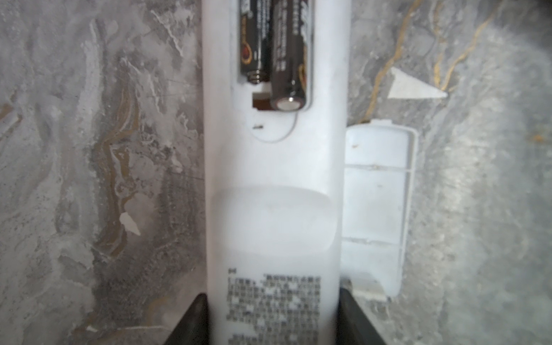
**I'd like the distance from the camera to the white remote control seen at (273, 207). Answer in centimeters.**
7.7 cm

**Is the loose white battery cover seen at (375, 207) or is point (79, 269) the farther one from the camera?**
Point (79, 269)

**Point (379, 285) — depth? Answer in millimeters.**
93 mm

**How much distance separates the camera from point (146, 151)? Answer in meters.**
0.107 m

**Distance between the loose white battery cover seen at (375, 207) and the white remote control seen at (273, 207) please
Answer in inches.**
1.6 in

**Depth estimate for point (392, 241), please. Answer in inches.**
3.6 in

